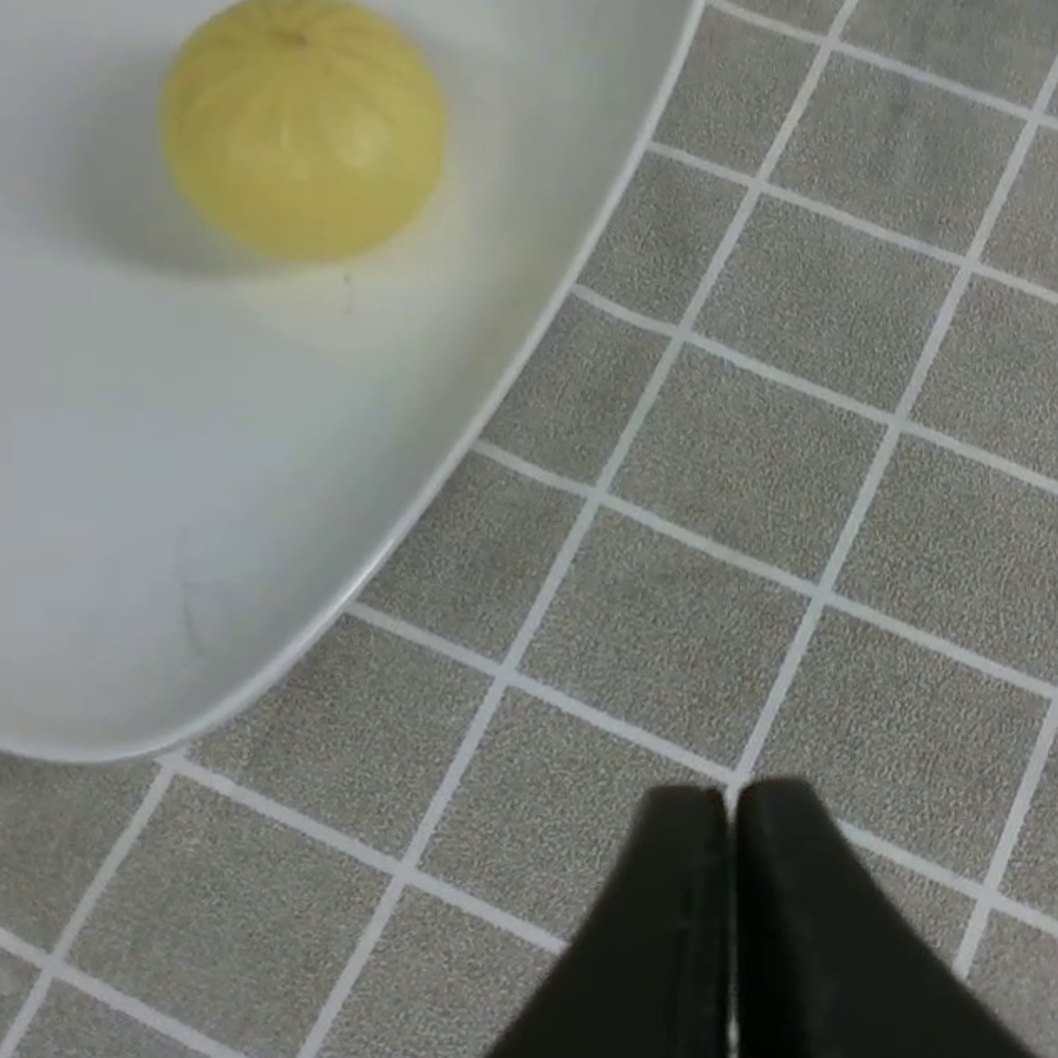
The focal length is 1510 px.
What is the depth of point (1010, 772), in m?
0.280
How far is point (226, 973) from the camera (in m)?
0.270
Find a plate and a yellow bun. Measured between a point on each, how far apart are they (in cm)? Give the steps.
Plate: at (22, 454), depth ≈ 30.4 cm
Yellow bun: at (298, 89), depth ≈ 28.6 cm
Difference in the image plane ≈ 9.0 cm
Depth difference = 30.4 − 28.6 = 1.8 cm
Straight-line distance = √(difference in the image plane² + depth difference²) = √(9.0² + 1.8²) = 9.2 cm
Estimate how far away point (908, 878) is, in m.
0.273
